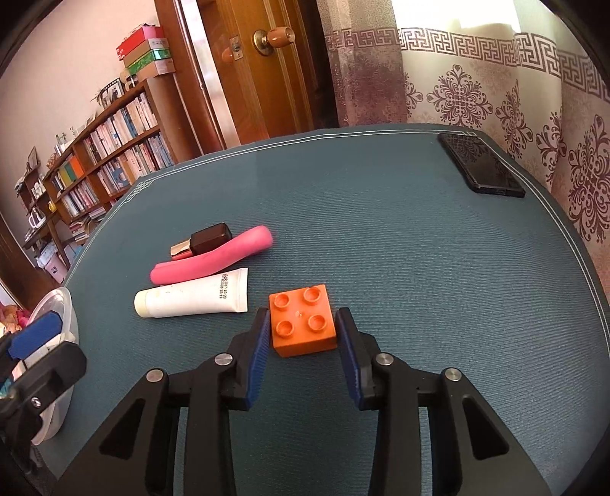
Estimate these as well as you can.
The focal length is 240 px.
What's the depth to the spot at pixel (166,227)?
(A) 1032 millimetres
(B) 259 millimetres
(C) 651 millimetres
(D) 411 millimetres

B

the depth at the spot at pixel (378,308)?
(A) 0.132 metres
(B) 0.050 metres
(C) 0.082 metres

A

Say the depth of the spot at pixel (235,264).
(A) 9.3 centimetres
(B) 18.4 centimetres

B

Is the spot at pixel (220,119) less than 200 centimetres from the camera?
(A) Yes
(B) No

A

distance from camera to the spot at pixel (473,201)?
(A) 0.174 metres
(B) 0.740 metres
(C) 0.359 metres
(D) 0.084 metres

A

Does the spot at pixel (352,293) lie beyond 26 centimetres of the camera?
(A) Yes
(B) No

B

